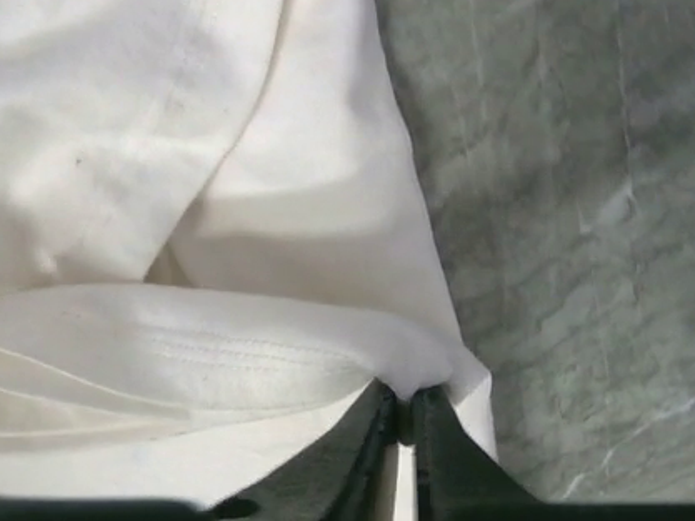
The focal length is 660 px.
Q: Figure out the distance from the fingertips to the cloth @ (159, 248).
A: Looks like 8 cm.
